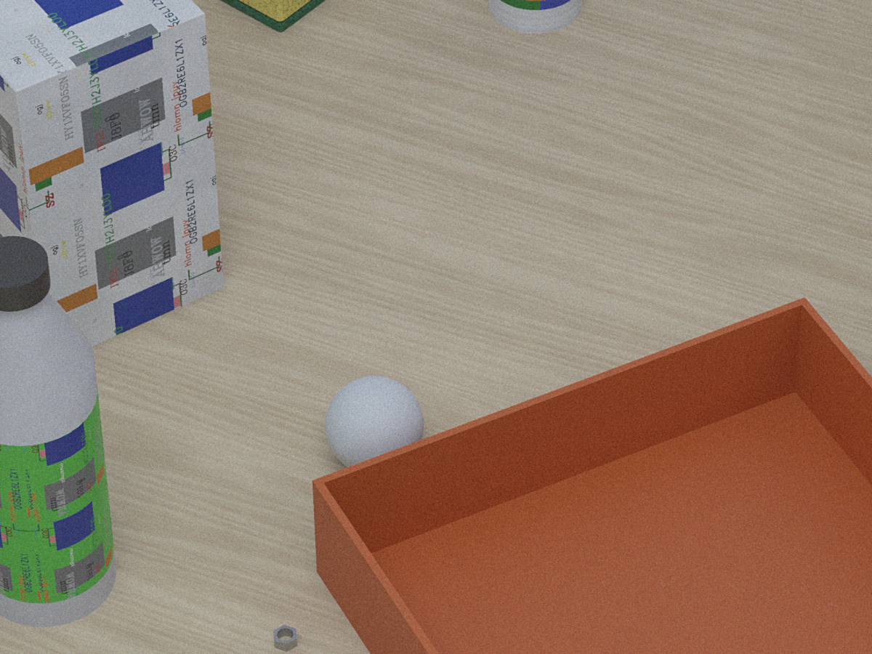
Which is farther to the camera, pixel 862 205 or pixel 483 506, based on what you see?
pixel 862 205

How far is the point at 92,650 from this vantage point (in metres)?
1.604

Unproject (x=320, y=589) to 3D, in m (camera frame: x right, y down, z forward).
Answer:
(-0.049, 0.112, 1.627)

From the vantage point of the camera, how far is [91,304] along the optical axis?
1717 millimetres

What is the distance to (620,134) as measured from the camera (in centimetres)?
183.6

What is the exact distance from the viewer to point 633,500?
1659 mm

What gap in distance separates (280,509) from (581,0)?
1.211 ft

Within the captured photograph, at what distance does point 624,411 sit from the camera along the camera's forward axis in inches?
65.24

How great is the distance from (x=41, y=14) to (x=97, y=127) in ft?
0.179

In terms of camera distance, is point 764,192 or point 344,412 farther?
point 764,192

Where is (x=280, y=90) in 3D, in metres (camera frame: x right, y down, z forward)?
(-0.076, -0.116, 1.862)

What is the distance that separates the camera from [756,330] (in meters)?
1.664

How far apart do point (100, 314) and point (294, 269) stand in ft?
0.328

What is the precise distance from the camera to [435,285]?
1.762 m

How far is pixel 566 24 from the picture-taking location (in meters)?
1.894

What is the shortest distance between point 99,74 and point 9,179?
69 millimetres

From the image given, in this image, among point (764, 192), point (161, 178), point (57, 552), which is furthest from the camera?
point (764, 192)
